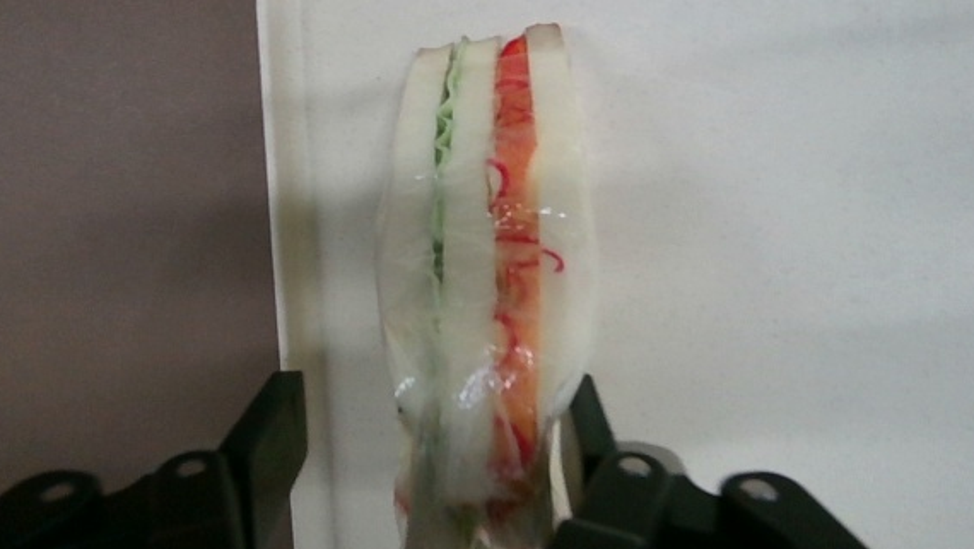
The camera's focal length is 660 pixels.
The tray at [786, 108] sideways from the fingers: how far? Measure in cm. 10.7 centimeters right.
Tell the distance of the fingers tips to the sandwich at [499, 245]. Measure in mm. About 45 millimeters.
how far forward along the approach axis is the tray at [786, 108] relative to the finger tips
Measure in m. Around 0.054 meters forward.
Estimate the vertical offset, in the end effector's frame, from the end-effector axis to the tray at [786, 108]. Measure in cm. Move the gripper 6.9 centimeters up.
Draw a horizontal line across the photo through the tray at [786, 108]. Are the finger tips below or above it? The finger tips appear below the tray at [786, 108] in the photo.
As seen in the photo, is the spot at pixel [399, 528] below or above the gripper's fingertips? The spot at pixel [399, 528] appears below the gripper's fingertips in the photo.
